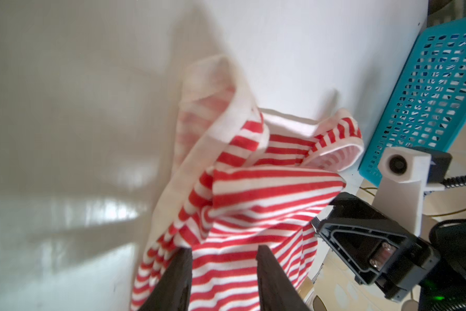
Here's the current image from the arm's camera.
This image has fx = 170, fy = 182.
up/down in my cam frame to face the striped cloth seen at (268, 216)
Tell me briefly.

Up.

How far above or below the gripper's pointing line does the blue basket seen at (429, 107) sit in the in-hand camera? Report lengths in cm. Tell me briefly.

2.0 cm up in the tool frame.

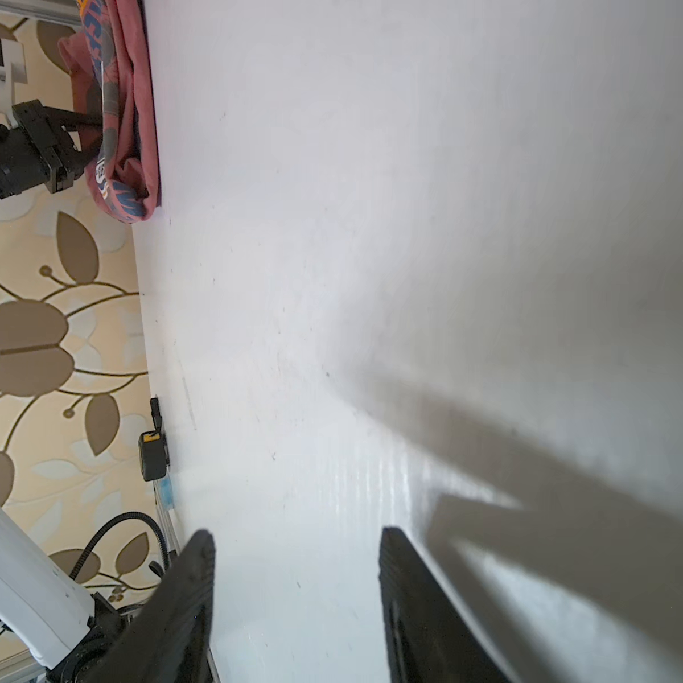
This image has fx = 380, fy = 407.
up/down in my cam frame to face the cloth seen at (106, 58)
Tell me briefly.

Up.

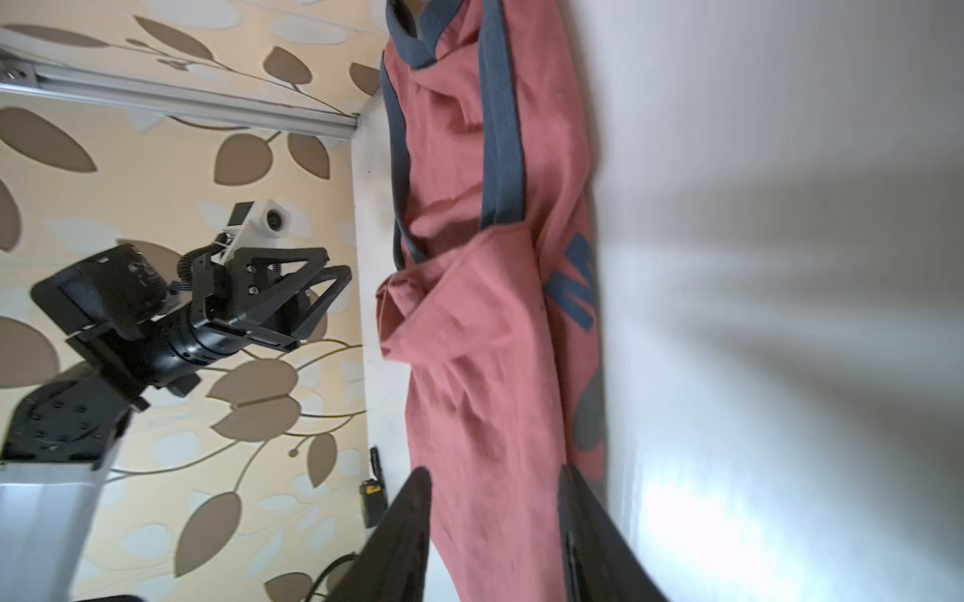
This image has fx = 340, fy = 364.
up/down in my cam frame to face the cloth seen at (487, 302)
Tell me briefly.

Up.

